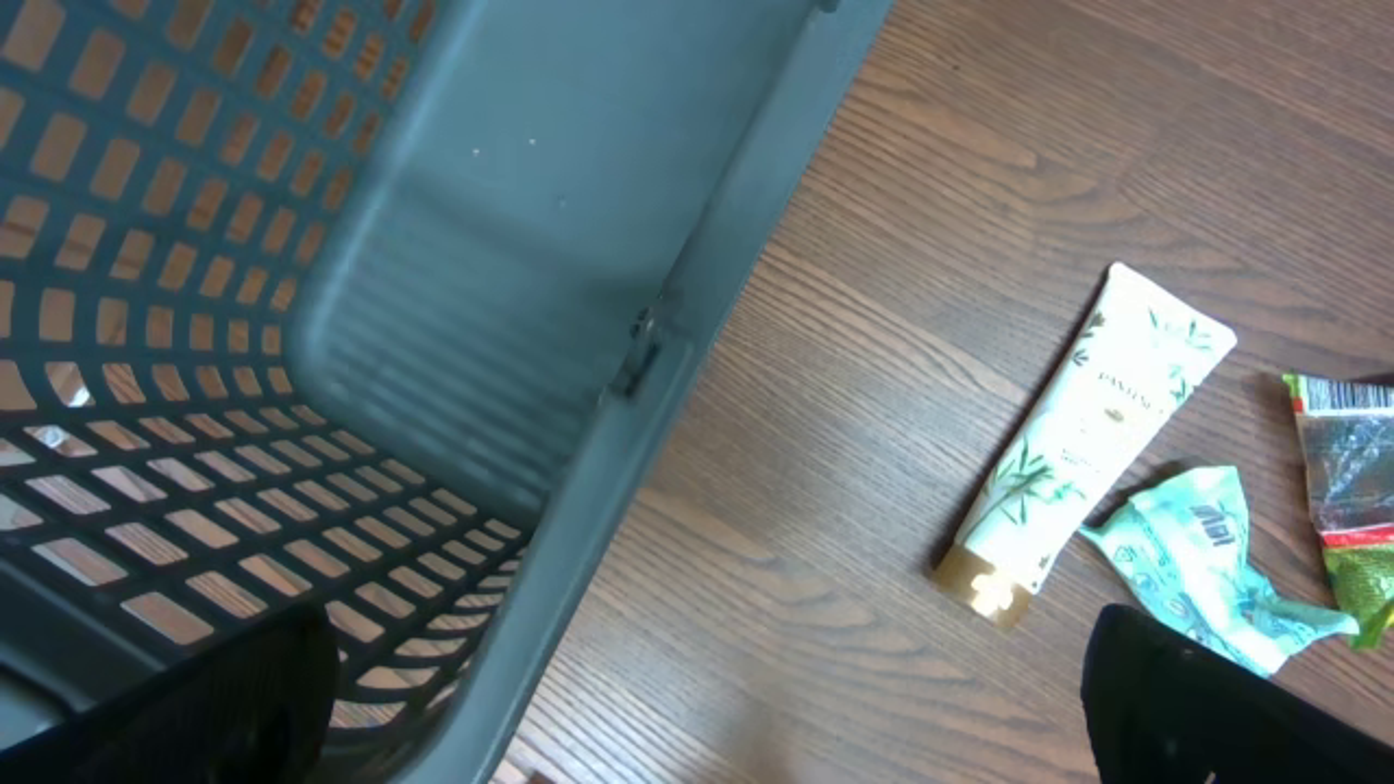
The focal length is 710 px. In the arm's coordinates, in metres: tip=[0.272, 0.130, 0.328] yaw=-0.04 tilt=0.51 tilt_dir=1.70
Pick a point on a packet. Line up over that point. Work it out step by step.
Packet: pixel (1172, 541)
Going straight down, the gripper lands at: (751, 477)
Offset right in the image ≈ 0.226 m
Offset up in the image ≈ -0.029 m
Image right, in the arm's axes = (cos(yaw), sin(yaw)) = (cos(-0.04), sin(-0.04)) = (0.999, -0.040)
Image up, in the arm's axes = (-sin(yaw), cos(yaw)) = (0.040, 0.999)
Move = offset right · image right + offset up · image up = 0.226 · (0.999, -0.040) + (-0.029) · (0.040, 0.999) = (0.225, -0.038) m
New position = tip + move = (0.272, 0.130) + (0.225, -0.038) = (0.497, 0.092) m
Length of the move = √(0.225² + (-0.038)²) = 0.228 m
Already lined up (within 0.02 m)? 0.228 ≥ 0.02, so no
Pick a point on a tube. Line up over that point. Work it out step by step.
Tube: pixel (1148, 347)
Going straight down, the gripper lands at: (751, 477)
Offset right in the image ≈ 0.221 m
Offset up in the image ≈ 0.076 m
Image right, in the arm's axes = (cos(yaw), sin(yaw)) = (cos(-0.04), sin(-0.04)) = (0.999, -0.040)
Image up, in the arm's axes = (-sin(yaw), cos(yaw)) = (0.040, 0.999)
Move = offset right · image right + offset up · image up = 0.221 · (0.999, -0.040) + 0.076 · (0.040, 0.999) = (0.224, 0.067) m
New position = tip + move = (0.272, 0.130) + (0.224, 0.067) = (0.496, 0.197) m
Length of the move = √(0.224² + 0.067²) = 0.234 m
Already lined up (within 0.02 m)? 0.234 ≥ 0.02, so no
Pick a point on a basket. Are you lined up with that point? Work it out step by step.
Basket: pixel (388, 216)
Going straight down, the gripper lands at: (751, 477)
Offset right in the image ≈ -0.239 m
Offset up in the image ≈ 0.168 m
Image right, in the arm's axes = (cos(yaw), sin(yaw)) = (cos(-0.04), sin(-0.04)) = (0.999, -0.040)
Image up, in the arm's axes = (-sin(yaw), cos(yaw)) = (0.040, 0.999)
Move = offset right · image right + offset up · image up = -0.239 · (0.999, -0.040) + 0.168 · (0.040, 0.999) = (-0.232, 0.177) m
New position = tip + move = (0.272, 0.130) + (-0.232, 0.177) = (0.040, 0.307) m
Length of the move = √((-0.232)² + 0.177²) = 0.292 m
Lined up (within 0.02 m)? 0.292 ≥ 0.02, so no
